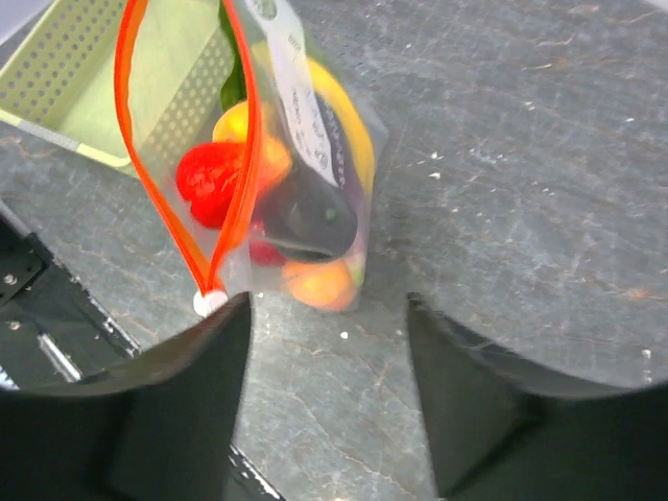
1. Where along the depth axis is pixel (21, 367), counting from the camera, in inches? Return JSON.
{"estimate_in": 16.9}
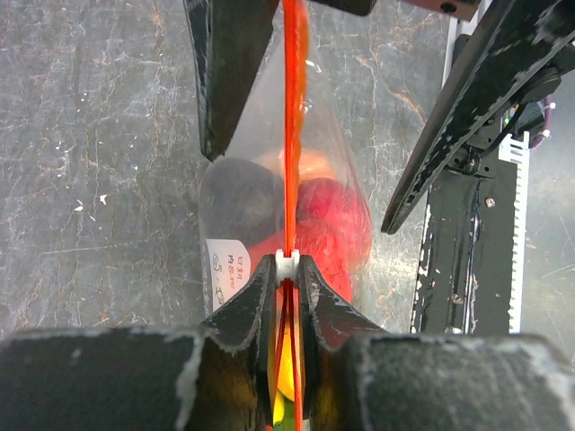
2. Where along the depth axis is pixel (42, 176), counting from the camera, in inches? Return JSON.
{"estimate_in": 14.2}
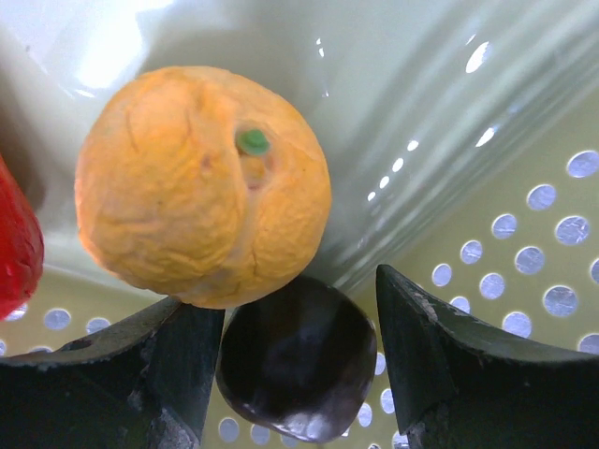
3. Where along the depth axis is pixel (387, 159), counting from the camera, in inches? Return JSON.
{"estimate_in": 5.1}
